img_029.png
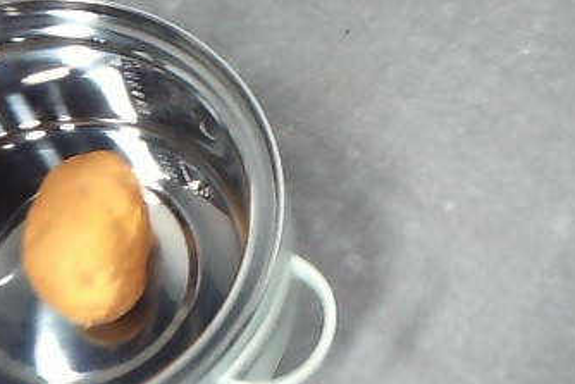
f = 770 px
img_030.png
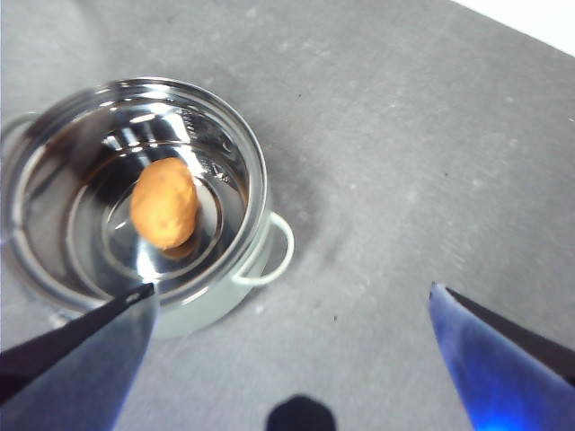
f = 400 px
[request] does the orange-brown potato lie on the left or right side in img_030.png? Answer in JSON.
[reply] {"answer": "left"}
